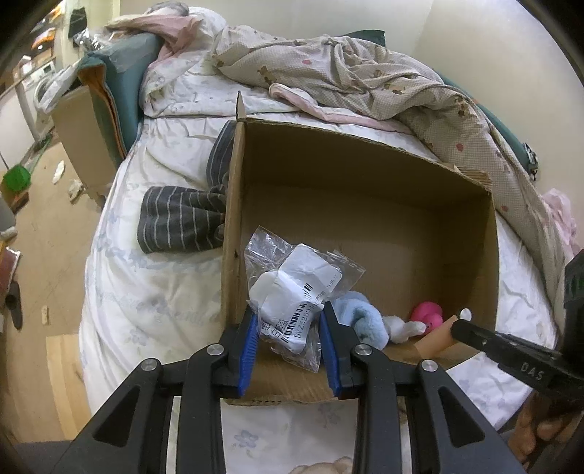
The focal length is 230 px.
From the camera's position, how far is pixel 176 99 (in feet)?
1.403

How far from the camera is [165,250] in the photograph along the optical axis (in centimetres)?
23.6

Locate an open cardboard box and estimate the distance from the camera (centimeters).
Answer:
(233,204), 12.9 centimeters

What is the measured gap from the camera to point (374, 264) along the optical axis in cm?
24.6

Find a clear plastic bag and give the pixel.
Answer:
[292,276]

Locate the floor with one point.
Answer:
[43, 218]

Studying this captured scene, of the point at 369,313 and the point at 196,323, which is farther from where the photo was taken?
the point at 196,323

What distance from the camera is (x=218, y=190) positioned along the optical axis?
0.259 meters

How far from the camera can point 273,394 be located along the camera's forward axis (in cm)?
12.2

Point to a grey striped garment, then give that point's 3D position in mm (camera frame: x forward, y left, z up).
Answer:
(179, 222), at (238, 128, 30)

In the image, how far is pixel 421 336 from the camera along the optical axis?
0.220m

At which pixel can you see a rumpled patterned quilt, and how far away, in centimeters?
(365, 80), 50.4 centimeters

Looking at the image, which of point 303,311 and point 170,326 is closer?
point 303,311

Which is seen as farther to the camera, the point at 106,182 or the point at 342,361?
the point at 106,182

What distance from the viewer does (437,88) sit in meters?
0.392

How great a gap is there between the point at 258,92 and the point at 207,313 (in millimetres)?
593

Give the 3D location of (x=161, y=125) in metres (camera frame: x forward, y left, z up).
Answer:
(0.368, 0.273, 0.261)

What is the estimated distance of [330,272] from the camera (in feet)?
0.375

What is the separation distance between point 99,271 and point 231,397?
0.856 ft

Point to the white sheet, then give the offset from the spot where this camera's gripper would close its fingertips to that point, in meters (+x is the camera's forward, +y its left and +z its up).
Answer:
[145,291], offset (0.079, 0.159, -0.014)

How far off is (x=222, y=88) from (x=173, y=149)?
0.351 m

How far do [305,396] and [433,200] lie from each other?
25.6 centimetres

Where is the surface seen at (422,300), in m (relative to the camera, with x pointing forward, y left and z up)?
(0.254, -0.175, -0.069)
